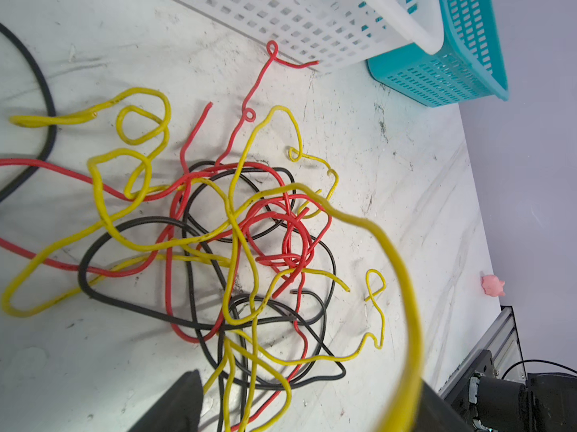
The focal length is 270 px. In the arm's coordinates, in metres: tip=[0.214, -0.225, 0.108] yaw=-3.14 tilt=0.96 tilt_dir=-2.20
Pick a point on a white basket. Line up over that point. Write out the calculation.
White basket: pixel (335, 32)
Spot straight below the gripper: (202, 359)
Gap right in the picture ≈ 0.058 m
Gap up in the picture ≈ 0.219 m
Picture right, in the arm's axes = (cos(yaw), sin(yaw)) = (cos(-3.14), sin(-3.14)) = (-1.000, -0.002)
Picture up, in the arm's axes = (-sin(yaw), cos(yaw)) = (0.002, -1.000)
Move = gap right × picture right + gap up × picture up = 0.058 × (-1.000, -0.002) + 0.219 × (0.002, -1.000) = (-0.058, -0.219) m
Target = tip + move = (0.214, -0.225) + (-0.058, -0.219) = (0.156, -0.444) m
Distance to move = √((-0.058)² + (-0.219)²) = 0.227 m
Lined up to begin with (within 0.02 m)? 0.227 ≥ 0.02, so no
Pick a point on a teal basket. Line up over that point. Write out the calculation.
Teal basket: pixel (455, 75)
Spot straight below the gripper: (202, 359)
Gap right in the picture ≈ 0.251 m
Gap up in the picture ≈ 0.286 m
Picture right, in the arm's axes = (cos(yaw), sin(yaw)) = (cos(-3.14), sin(-3.14)) = (-1.000, -0.002)
Picture up, in the arm's axes = (-sin(yaw), cos(yaw)) = (0.002, -1.000)
Move = gap right × picture right + gap up × picture up = 0.251 × (-1.000, -0.002) + 0.286 × (0.002, -1.000) = (-0.250, -0.287) m
Target = tip + move = (0.214, -0.225) + (-0.250, -0.287) = (-0.036, -0.512) m
Distance to move = √((-0.250)² + (-0.287)²) = 0.381 m
Lined up to begin with (within 0.02 m)? 0.381 ≥ 0.02, so no
